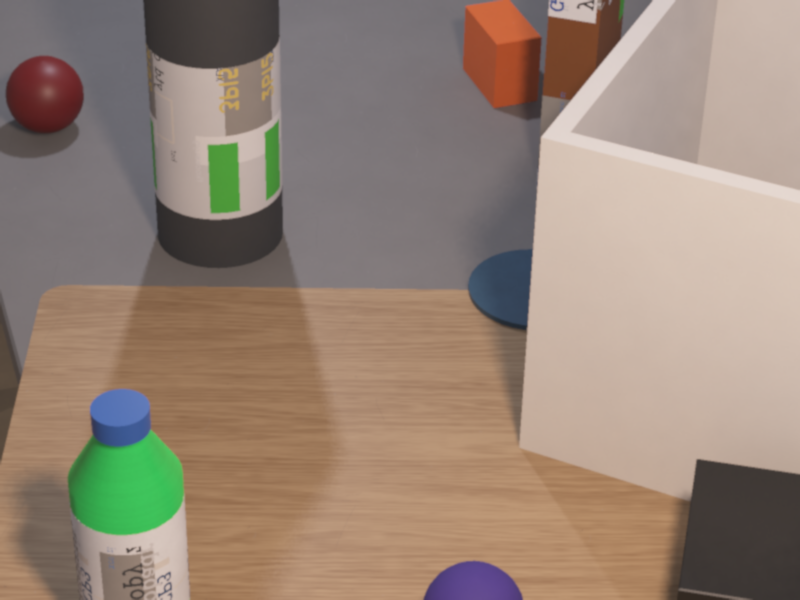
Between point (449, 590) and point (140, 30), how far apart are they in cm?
74.6

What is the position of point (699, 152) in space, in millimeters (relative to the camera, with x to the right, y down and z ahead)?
(209, -103, 1391)

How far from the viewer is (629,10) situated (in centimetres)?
168.7

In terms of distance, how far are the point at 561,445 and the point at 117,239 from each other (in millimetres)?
375

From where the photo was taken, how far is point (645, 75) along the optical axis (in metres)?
1.205

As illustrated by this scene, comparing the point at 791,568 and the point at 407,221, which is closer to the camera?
the point at 791,568

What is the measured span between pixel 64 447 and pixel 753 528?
0.420 m

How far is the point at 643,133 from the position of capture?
123.8 centimetres

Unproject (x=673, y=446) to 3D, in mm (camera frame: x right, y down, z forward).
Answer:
(159, 85, 1162)

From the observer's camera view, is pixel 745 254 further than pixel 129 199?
No

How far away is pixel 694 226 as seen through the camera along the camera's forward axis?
107.4 cm

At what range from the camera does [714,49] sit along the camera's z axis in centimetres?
134.3

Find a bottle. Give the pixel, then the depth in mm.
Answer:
[128, 507], 1008 mm

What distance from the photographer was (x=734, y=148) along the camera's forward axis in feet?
4.516

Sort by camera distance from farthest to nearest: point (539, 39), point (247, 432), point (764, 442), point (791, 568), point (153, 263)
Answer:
point (539, 39) → point (153, 263) → point (247, 432) → point (764, 442) → point (791, 568)

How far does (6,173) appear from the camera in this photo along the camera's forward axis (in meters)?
1.459

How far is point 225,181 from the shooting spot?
4.350ft

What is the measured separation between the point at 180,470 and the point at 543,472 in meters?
0.259
